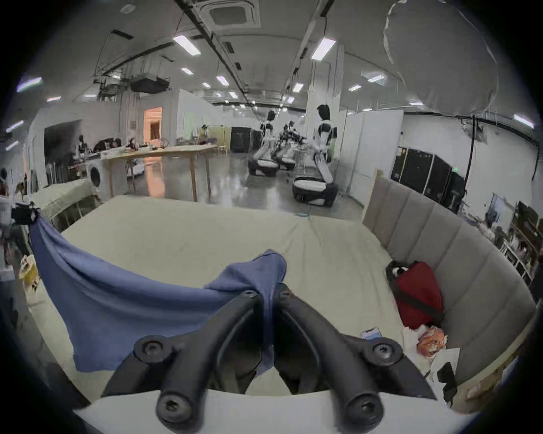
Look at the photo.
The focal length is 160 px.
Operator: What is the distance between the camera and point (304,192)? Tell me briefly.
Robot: Roughly 2.32 metres.
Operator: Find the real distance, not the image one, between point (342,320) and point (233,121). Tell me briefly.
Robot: Around 8.62 metres, point to point.
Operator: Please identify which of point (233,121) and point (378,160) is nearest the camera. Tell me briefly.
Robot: Closer: point (378,160)
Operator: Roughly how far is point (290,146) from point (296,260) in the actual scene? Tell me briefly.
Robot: Approximately 4.54 metres.
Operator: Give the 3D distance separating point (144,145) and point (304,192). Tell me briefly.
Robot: Around 2.50 metres.
